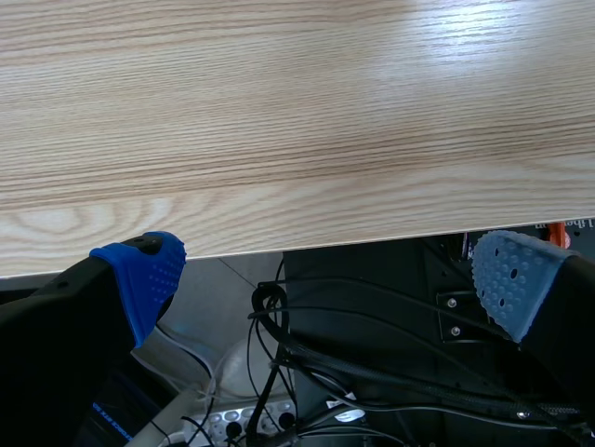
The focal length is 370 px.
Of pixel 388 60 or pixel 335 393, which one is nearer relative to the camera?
pixel 388 60

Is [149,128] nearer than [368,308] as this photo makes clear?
Yes

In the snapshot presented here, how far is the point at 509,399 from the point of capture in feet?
1.131

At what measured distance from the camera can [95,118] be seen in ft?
0.662

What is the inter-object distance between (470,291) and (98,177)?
362 millimetres

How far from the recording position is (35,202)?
0.652 ft

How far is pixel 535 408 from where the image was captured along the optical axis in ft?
1.054

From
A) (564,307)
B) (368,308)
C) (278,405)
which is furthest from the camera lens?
(278,405)

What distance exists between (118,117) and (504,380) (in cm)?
43.2

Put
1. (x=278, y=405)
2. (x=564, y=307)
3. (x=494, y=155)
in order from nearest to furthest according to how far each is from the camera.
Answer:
(x=564, y=307) < (x=494, y=155) < (x=278, y=405)

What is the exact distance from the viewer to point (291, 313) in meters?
0.411

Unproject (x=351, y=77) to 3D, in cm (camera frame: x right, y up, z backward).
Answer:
(2.8, 8.3, -19.9)

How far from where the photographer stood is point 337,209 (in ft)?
0.632

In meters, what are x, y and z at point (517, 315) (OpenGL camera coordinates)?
(0.054, -0.021, -0.091)

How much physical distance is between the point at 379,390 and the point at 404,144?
0.290 m

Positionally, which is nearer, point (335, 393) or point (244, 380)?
point (335, 393)

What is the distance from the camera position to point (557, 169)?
0.190 metres

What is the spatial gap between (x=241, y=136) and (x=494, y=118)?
13.6cm

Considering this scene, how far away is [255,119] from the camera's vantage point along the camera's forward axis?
0.199m

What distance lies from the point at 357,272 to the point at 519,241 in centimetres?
32.3

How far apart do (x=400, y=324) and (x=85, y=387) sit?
1.221 ft

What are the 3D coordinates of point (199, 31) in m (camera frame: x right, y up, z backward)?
(-0.057, 0.112, -0.204)

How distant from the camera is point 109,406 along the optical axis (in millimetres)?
742
